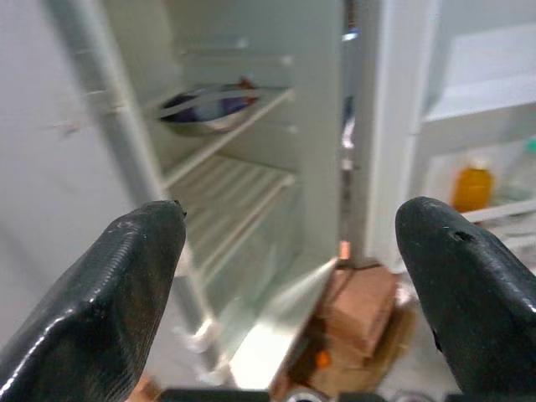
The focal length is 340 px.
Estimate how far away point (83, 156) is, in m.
0.246
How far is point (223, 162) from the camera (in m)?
0.746
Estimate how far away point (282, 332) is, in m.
0.690
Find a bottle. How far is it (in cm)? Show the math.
Pixel: (473, 188)
Opposite edges: (468, 210), (480, 158)
Size in pixels = sqrt((480 - 468)^2 + (210 - 158)^2) = 53 px
Actual size ≈ 10.7 cm
Distance = focal length * actual size / size in pixels = 340 * 10.7 / 53 = 68.6 cm
